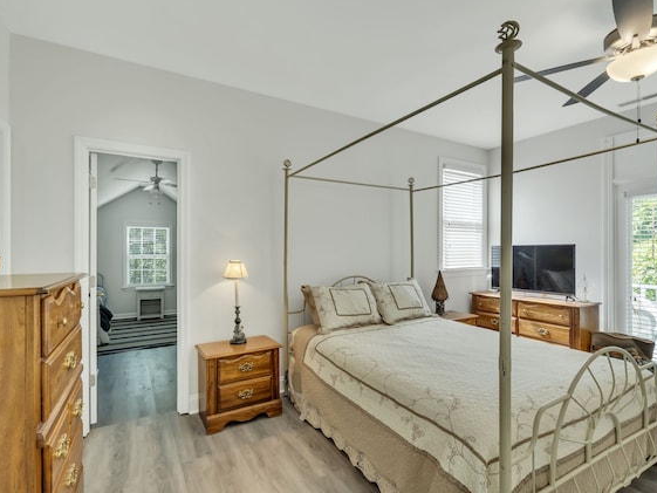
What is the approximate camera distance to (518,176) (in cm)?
467

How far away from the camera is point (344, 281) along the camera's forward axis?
3804mm

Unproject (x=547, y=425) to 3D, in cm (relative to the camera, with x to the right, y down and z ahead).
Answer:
(96, 79, 152)

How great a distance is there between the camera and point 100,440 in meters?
2.58

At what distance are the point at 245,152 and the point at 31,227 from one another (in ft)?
5.56

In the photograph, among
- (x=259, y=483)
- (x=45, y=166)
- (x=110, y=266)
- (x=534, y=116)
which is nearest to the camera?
(x=259, y=483)

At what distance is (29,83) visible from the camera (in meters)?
2.49

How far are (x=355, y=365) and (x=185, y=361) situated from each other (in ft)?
5.11

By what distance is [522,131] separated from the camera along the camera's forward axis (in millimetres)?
4334

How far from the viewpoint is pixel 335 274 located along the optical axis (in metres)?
3.74

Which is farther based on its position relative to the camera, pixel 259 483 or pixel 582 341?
pixel 582 341

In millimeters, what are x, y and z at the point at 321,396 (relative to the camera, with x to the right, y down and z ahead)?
(-51, 1115, 2599)

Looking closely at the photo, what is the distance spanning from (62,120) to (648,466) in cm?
430

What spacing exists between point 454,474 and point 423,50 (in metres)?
2.65

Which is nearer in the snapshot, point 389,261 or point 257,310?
point 257,310

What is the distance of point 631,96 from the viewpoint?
10.8 ft

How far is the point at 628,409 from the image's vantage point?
1.84m

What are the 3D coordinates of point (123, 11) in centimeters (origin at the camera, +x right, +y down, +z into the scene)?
(-127, -146, 219)

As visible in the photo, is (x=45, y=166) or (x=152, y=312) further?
(x=152, y=312)

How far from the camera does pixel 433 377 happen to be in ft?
6.32

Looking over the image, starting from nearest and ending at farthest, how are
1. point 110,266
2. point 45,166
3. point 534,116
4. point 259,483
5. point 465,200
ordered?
1. point 259,483
2. point 45,166
3. point 534,116
4. point 465,200
5. point 110,266

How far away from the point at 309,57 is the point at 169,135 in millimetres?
1314

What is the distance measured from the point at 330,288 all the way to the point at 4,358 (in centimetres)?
238
